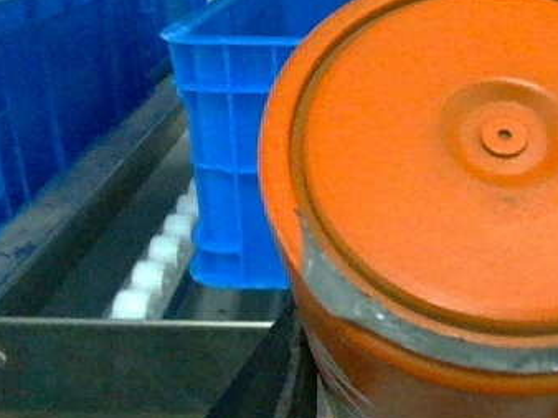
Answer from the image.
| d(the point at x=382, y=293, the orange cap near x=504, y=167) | 1.6 cm. |
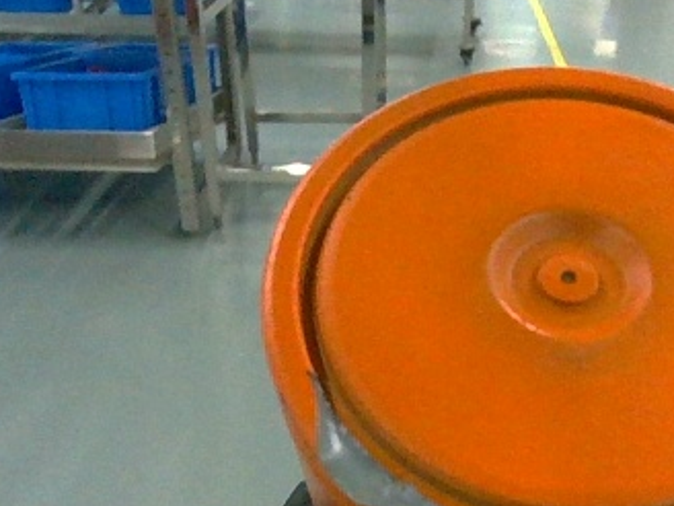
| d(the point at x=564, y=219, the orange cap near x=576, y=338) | 1.0 cm. |
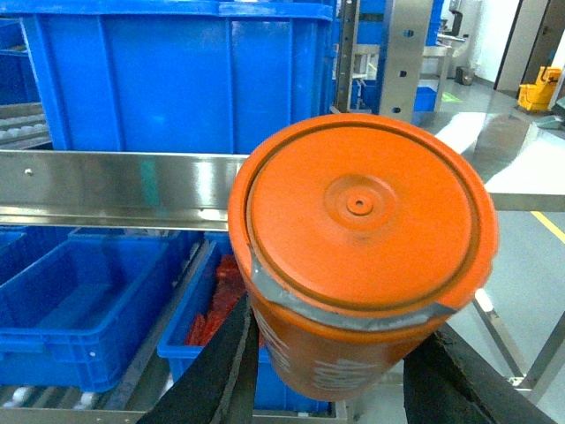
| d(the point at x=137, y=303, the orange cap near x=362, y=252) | 88.0 cm. |
